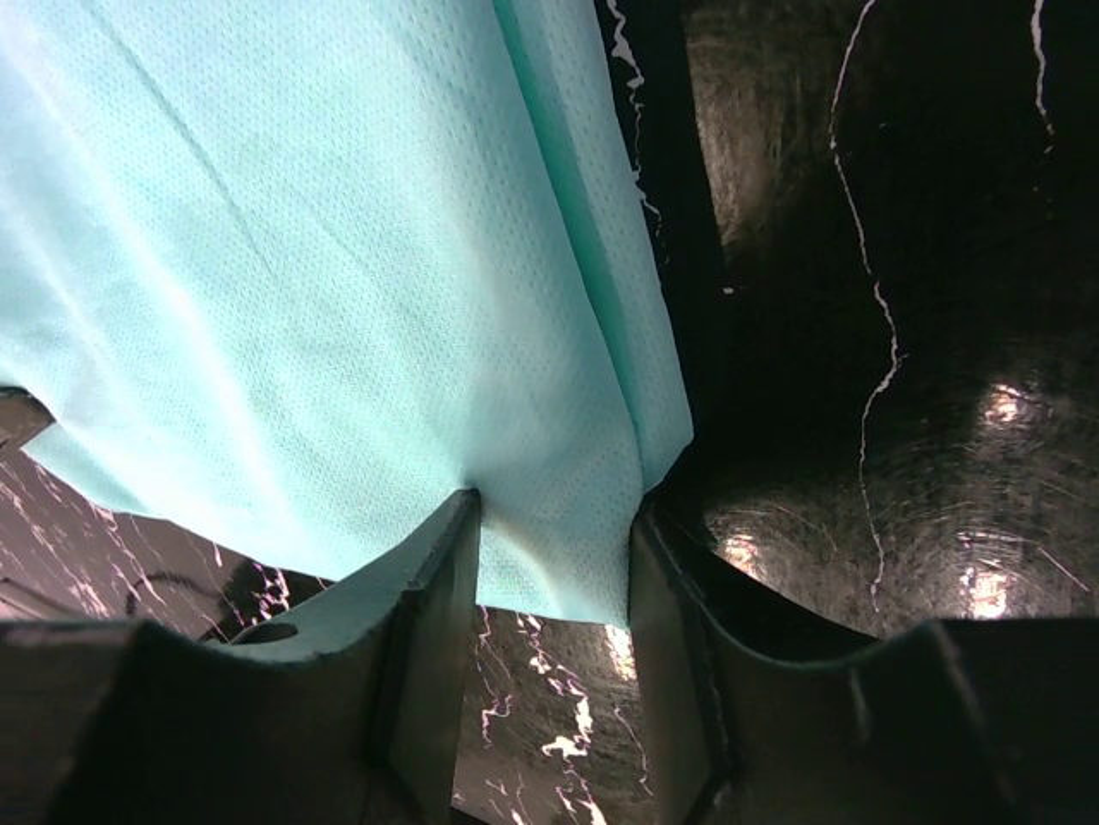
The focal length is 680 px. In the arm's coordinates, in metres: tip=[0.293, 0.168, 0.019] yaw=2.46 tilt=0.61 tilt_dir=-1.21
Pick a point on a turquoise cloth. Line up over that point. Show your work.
Turquoise cloth: pixel (330, 282)
Going straight down, the gripper lands at: (548, 507)
Offset right in the picture: about -0.037 m
Offset up in the picture: about 0.051 m
Picture right, in the arm's axes = (cos(yaw), sin(yaw)) = (cos(2.46), sin(2.46)) = (-0.777, 0.630)
Picture up, in the arm's axes = (-sin(yaw), cos(yaw)) = (-0.630, -0.777)
Move = offset right * picture right + offset up * picture up = -0.037 * (-0.777, 0.630) + 0.051 * (-0.630, -0.777) = (-0.003, -0.063) m
New position = tip + move = (0.293, 0.168) + (-0.003, -0.063) = (0.290, 0.105) m
Distance to move = sqrt((-0.003)^2 + (-0.063)^2) = 0.063 m
Lined up to begin with (within 0.02 m)? 0.063 >= 0.02, so no
